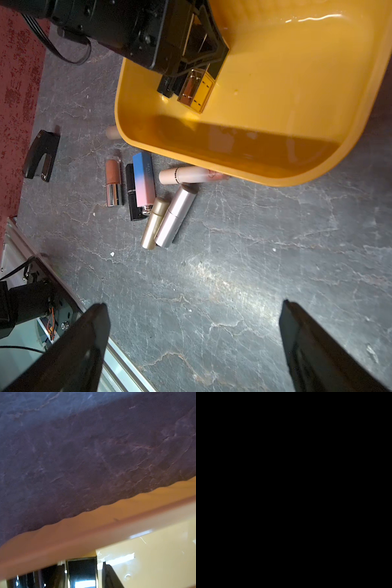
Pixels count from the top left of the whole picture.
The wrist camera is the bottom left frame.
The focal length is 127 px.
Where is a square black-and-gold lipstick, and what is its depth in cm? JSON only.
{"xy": [82, 581], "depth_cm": 9.1}
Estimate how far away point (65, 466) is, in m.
0.10
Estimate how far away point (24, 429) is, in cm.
9.4
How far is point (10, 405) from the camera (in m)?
0.09
